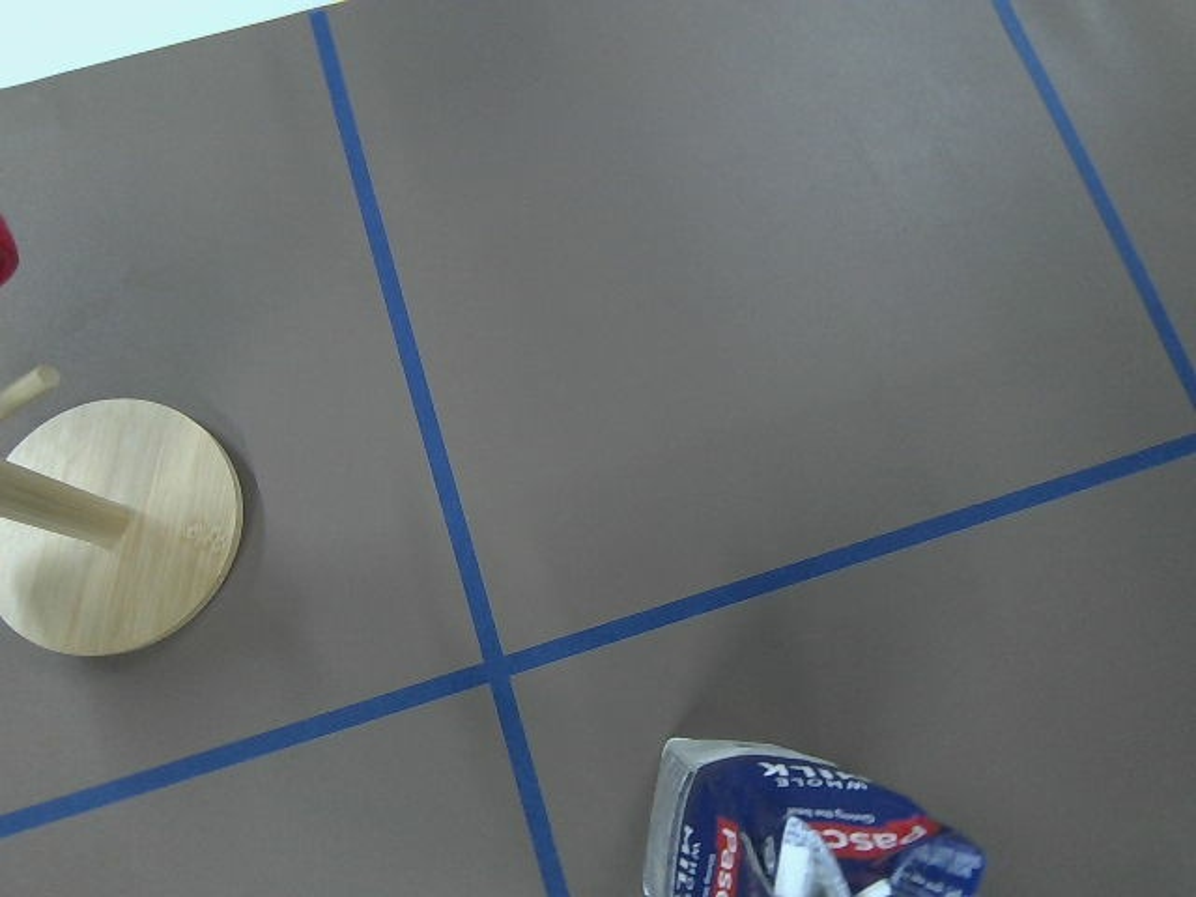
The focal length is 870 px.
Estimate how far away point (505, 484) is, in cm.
44.9
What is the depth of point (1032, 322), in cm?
47.7
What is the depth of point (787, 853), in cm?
22.5
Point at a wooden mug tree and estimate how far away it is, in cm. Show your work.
Pixel: (118, 494)
Edge pixels: (121, 400), (121, 651)
Size in the image = 651 - 400 = 251 px
Physical size ≈ 12.5 cm
Distance from the camera = focal length · physical size / size in the image = 870 · 12.5 / 251 = 43.3 cm
